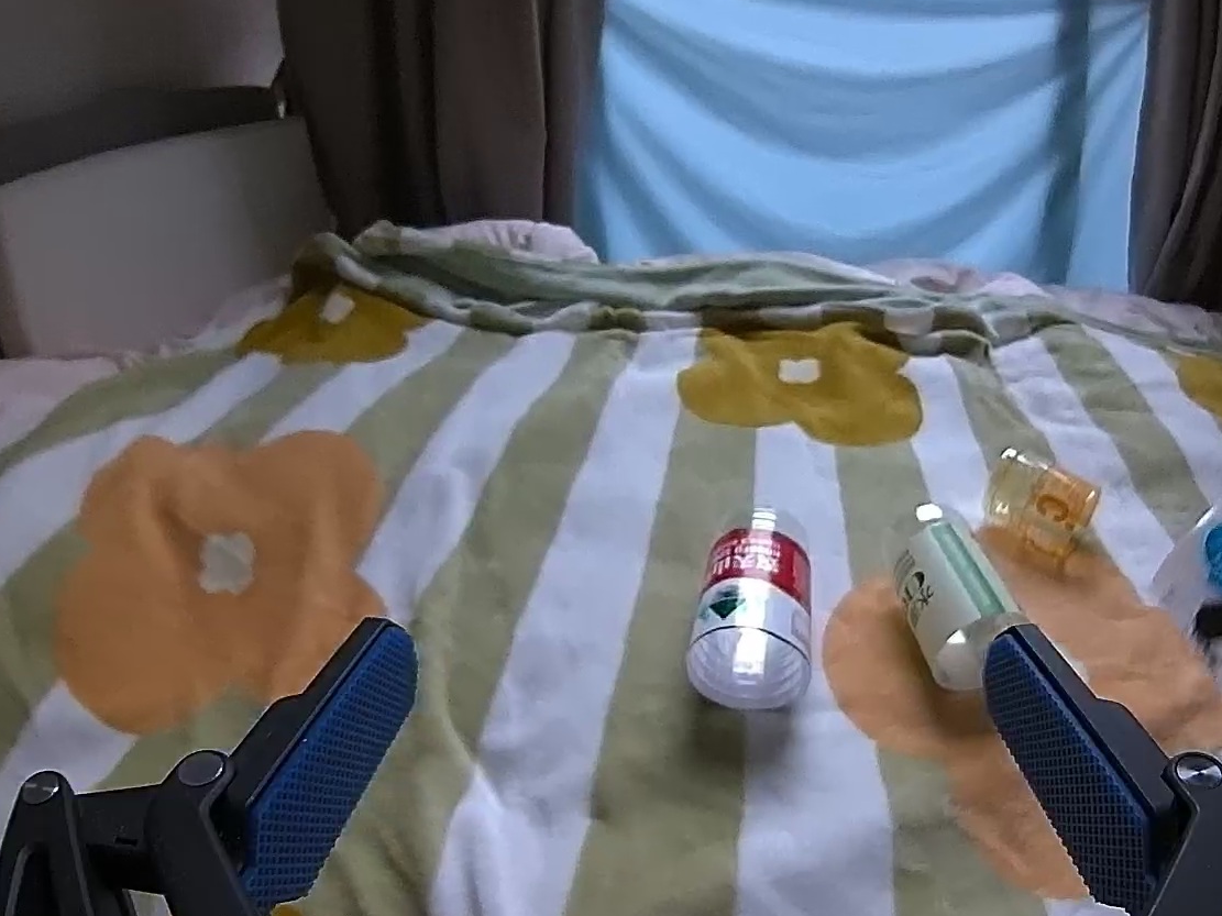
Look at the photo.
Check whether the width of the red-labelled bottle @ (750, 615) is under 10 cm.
yes
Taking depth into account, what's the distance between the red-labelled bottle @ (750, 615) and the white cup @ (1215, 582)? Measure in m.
0.223 m
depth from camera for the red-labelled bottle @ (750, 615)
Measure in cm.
32.4 cm
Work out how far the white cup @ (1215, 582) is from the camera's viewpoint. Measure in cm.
22.9 cm
